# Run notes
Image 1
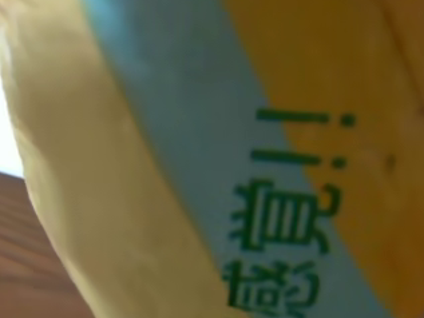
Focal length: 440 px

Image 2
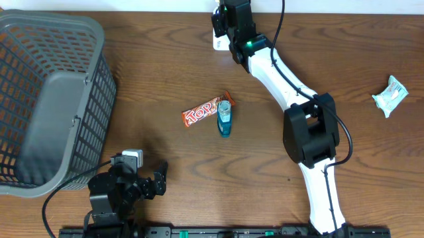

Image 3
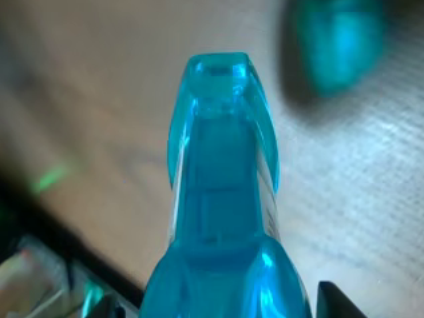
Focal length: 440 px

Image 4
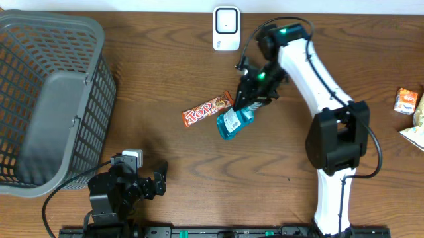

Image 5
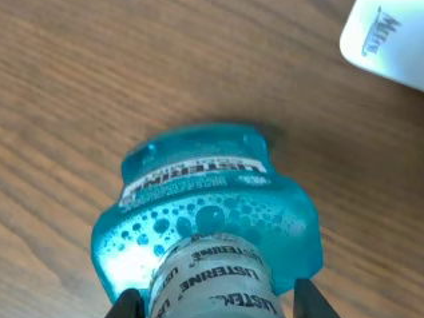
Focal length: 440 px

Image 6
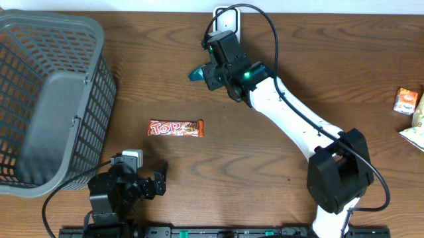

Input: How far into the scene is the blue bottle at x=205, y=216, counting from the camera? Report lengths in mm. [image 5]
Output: about 116 mm
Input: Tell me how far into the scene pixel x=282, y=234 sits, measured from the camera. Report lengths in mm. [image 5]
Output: about 119 mm
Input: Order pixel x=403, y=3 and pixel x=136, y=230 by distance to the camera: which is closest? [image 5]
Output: pixel x=136, y=230
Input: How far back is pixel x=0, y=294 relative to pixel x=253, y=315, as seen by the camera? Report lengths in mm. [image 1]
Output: about 204 mm
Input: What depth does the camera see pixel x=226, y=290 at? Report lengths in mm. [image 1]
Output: about 63 mm
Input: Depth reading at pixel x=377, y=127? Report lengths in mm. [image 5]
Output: about 260 mm
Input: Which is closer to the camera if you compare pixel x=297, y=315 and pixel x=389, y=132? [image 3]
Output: pixel x=297, y=315
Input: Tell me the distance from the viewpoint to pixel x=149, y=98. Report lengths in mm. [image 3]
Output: about 260 mm
